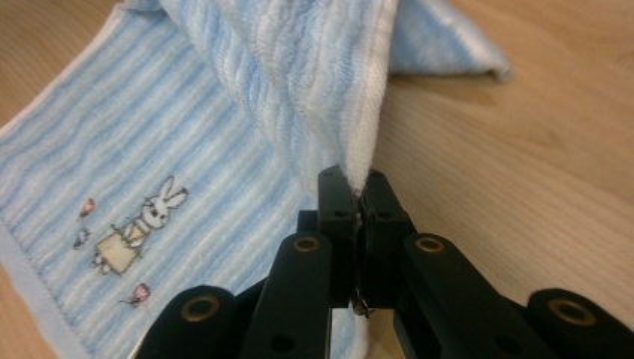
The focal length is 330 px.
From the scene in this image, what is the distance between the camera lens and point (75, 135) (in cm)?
20.6

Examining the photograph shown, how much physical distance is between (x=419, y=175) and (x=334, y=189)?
0.259 feet

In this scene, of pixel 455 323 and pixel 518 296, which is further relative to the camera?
pixel 518 296

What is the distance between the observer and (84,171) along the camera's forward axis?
0.197 meters

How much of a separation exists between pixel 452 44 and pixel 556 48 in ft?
0.178

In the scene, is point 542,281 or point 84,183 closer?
point 542,281

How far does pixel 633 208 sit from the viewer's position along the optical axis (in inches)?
5.57

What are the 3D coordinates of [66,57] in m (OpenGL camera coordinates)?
(-0.178, 0.086, -0.229)

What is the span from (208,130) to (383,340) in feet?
0.470

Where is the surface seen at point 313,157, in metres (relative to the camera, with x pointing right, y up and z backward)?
(-0.001, 0.010, -0.151)

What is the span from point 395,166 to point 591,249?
9.1 cm

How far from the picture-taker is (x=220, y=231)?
6.71 inches

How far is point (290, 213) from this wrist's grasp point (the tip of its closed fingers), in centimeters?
6.0

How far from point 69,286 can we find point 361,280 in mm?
176

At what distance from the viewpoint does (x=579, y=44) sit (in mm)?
168

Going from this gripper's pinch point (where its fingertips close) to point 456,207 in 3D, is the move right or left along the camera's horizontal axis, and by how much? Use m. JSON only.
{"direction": "right", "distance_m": 0.058}

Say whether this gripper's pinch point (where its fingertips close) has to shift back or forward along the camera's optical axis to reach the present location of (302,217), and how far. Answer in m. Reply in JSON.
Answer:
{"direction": "back", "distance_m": 0.021}

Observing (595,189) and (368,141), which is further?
(595,189)

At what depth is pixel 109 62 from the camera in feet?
0.721

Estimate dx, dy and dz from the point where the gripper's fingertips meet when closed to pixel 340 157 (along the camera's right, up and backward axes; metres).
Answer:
(0.000, 0.015, -0.013)

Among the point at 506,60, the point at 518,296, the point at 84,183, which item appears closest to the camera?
the point at 518,296

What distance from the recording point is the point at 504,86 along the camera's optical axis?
0.168 meters

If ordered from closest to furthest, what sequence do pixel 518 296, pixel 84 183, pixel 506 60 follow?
pixel 518 296
pixel 506 60
pixel 84 183

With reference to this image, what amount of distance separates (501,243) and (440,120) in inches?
2.61

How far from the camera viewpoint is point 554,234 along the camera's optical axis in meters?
0.144

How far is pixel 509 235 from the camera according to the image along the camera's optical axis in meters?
0.147

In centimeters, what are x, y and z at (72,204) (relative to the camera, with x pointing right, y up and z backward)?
(-14.5, -1.5, -19.1)
